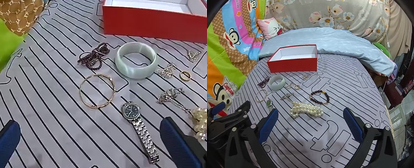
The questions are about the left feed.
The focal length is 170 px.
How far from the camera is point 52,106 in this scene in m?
0.243

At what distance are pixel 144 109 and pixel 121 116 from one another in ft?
0.112

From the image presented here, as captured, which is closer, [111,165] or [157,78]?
[111,165]

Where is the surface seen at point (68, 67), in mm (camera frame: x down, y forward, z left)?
(-28, 287, 61)

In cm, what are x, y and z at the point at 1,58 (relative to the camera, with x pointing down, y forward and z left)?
(-5.3, 31.9, 22.1)

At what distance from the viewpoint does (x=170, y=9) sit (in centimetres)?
40.1

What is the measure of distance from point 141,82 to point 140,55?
0.199 feet

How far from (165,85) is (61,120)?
0.549ft

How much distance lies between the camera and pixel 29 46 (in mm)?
320

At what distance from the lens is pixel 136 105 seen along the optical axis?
23.5 centimetres

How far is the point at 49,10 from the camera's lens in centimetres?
41.2

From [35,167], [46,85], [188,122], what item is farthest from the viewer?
[46,85]

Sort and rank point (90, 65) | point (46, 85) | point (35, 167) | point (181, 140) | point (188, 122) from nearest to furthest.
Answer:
1. point (181, 140)
2. point (35, 167)
3. point (188, 122)
4. point (46, 85)
5. point (90, 65)

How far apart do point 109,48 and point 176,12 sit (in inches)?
5.69

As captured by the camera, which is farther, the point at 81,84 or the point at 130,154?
the point at 81,84

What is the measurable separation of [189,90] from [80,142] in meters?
0.184

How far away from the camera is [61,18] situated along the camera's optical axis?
0.388m

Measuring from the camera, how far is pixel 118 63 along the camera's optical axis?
10.60 inches

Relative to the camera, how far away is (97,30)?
1.145 feet

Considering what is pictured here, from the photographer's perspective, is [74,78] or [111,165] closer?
[111,165]

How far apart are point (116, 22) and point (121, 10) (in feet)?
0.097

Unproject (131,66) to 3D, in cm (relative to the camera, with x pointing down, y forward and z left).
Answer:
(-2.9, 28.7, -4.8)

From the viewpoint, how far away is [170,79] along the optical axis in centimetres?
26.7
